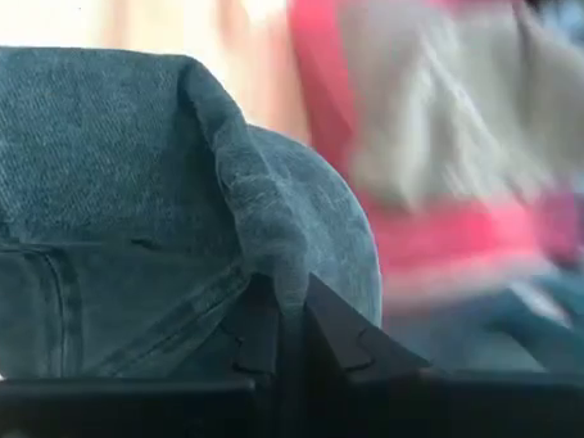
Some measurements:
depth of the denim hat at (265, 265) (centimeters) = 9.8
point (96, 75) distance from lens (centimeters) = 10.8
point (172, 355) depth value (centimeters) = 11.9
estimated depth of point (363, 5) (centimeters) = 27.8
sensor-to-point (188, 238) distance (centimeters) = 11.9
range to point (521, 211) (centimeters) = 28.9
